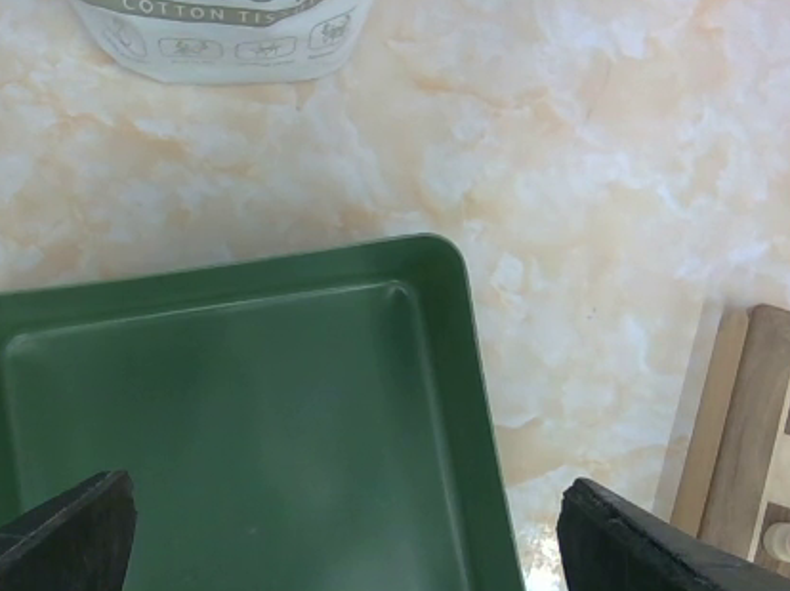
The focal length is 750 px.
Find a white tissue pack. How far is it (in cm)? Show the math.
Pixel: (222, 4)
Edges: (77, 14), (365, 14)
Size in the image = 365 − 77 = 288 px
Physical size ≈ 10.9 cm
Distance = focal length × physical size / size in the image = 750 × 10.9 / 288 = 28.4 cm
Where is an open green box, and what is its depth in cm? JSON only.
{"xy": [229, 515], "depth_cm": 30.6}
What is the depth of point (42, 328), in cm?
29.8
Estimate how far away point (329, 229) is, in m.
0.322
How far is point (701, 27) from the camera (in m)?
0.354
